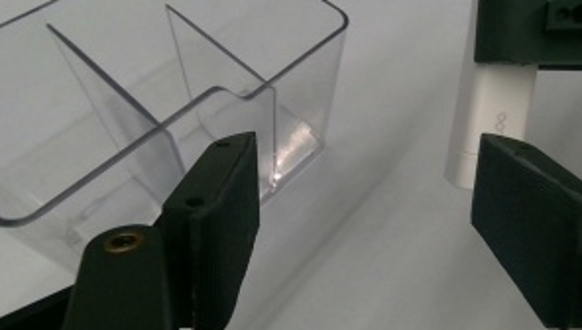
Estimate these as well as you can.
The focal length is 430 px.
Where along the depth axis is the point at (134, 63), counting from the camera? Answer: 0.178 metres.
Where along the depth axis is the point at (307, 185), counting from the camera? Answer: 0.224 metres.
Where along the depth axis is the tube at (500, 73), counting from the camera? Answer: 0.122 metres.
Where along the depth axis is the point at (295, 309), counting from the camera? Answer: 0.193 metres.
